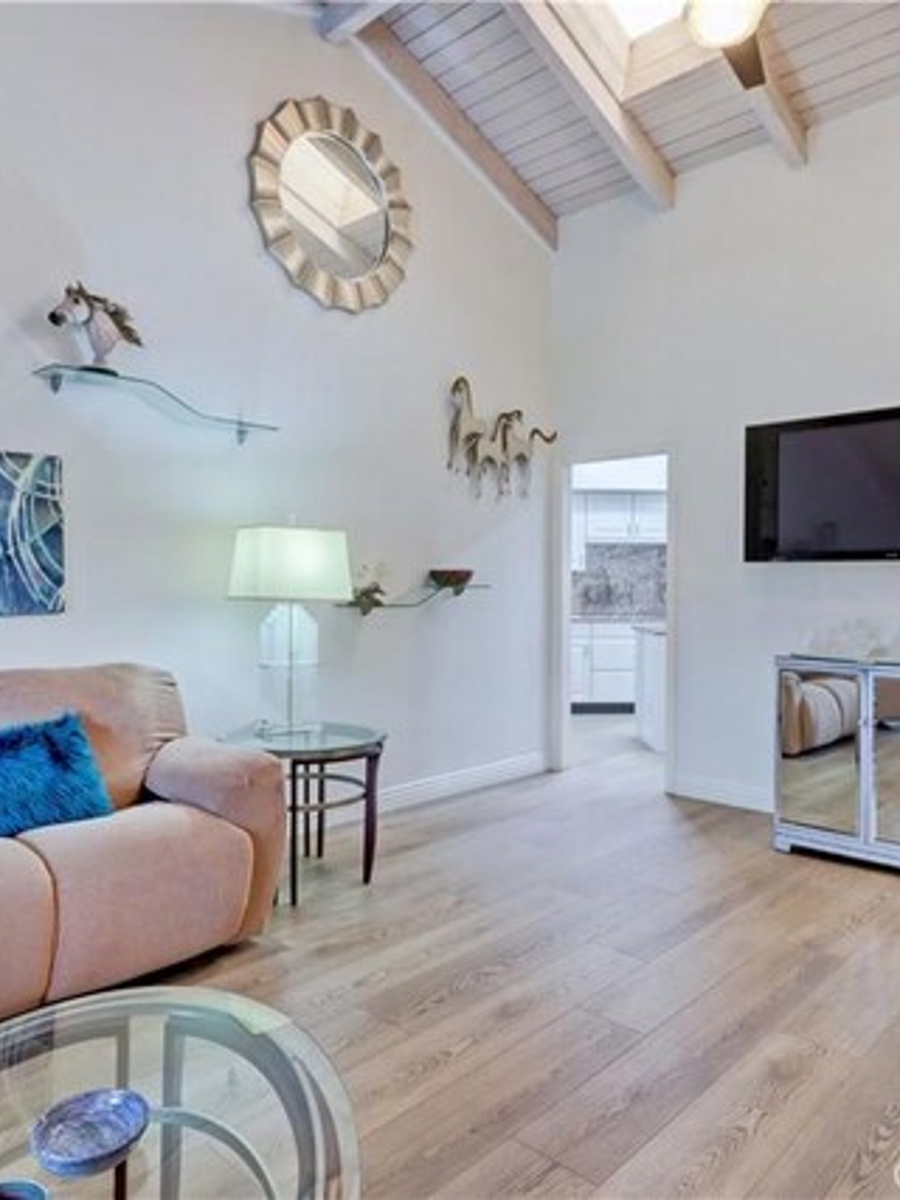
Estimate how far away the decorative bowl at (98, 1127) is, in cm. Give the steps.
Edges: (32, 1131), (146, 1131)
Actual size ≈ 15.7 cm
Size in the image = 146 − 32 = 114 px
Focal length ≈ 870 px
Distance from the camera = focal length × actual size ÷ size in the image = 870 × 15.7 ÷ 114 = 119.8 cm
